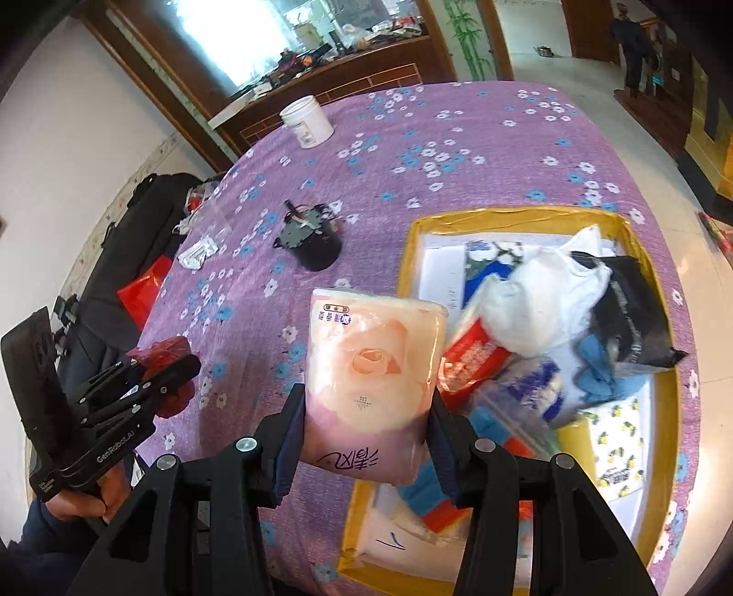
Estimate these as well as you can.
(1) distance camera the pink tissue pack
Report lengths in millimetres.
Solution: 101
(2) the pink tissue pack broader than 100 mm
Solution: no
